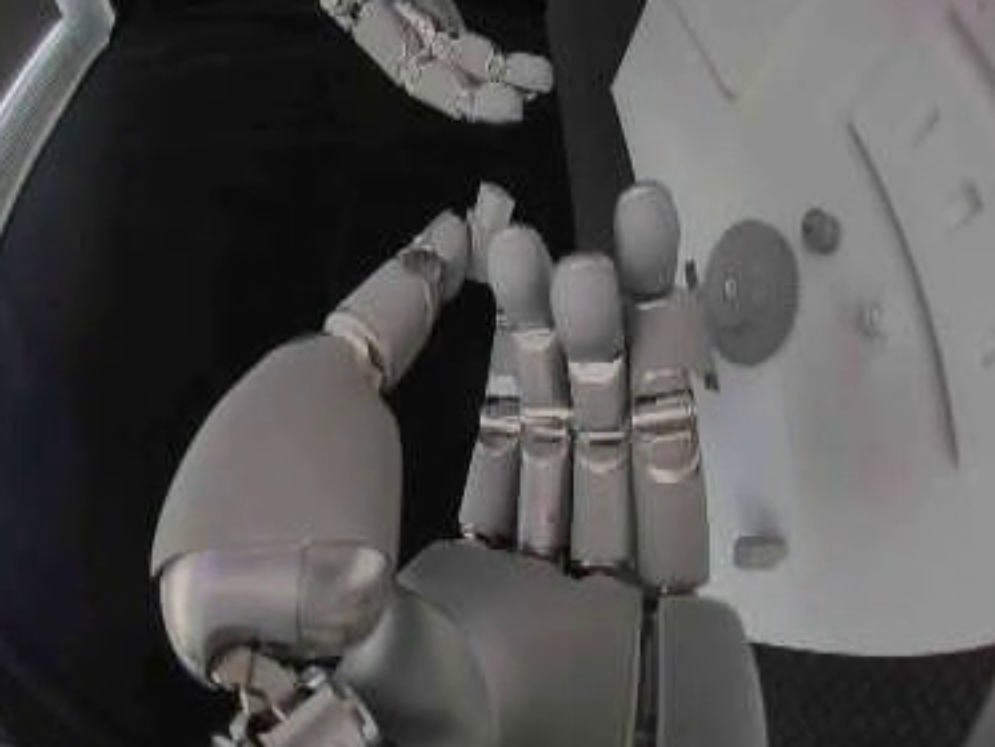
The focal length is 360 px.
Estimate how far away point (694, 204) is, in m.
0.203
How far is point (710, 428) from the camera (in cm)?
17.9
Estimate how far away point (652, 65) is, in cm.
24.7
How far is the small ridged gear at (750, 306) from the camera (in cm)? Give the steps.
Actual span ≈ 5.9 cm
Edge pixels: (750, 220), (750, 364)
Span in the image = 364 - 220 = 144 px
Depth = focal length * actual span / span in the image = 360 * 5.9 / 144 = 14.8 cm
